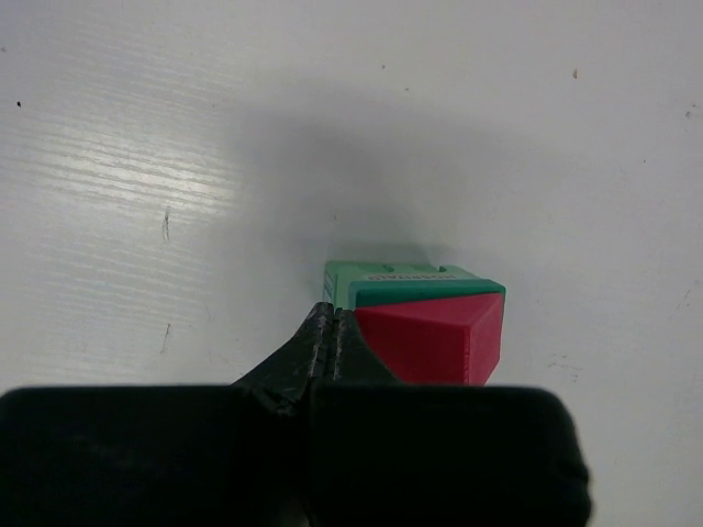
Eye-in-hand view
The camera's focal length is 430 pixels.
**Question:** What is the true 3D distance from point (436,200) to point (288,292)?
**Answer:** about 9.2 cm

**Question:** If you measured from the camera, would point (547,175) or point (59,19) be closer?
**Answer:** point (59,19)

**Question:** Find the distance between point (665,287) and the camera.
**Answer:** about 27.7 cm

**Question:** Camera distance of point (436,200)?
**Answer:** about 23.0 cm

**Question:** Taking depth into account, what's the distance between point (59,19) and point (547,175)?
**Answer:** about 24.5 cm

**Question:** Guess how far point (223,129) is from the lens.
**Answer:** about 20.0 cm

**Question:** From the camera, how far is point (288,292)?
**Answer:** about 22.4 cm

